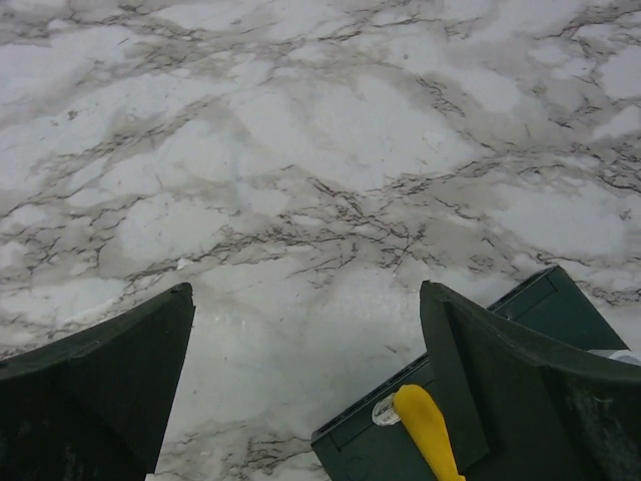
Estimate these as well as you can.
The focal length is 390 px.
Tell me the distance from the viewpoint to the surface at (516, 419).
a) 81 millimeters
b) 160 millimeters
a
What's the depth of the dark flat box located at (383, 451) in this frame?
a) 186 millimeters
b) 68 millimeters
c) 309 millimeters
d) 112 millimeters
a
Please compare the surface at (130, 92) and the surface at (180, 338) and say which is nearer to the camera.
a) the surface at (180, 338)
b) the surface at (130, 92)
a
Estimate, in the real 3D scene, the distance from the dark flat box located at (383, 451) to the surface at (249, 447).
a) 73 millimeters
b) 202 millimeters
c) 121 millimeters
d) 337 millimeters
a
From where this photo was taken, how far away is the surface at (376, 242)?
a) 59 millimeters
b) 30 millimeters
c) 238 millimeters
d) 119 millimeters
c
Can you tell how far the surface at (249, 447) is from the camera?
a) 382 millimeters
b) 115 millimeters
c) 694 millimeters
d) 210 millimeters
d
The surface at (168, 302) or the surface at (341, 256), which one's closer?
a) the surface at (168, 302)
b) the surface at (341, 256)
a
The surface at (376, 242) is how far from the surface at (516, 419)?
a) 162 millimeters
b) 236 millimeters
a
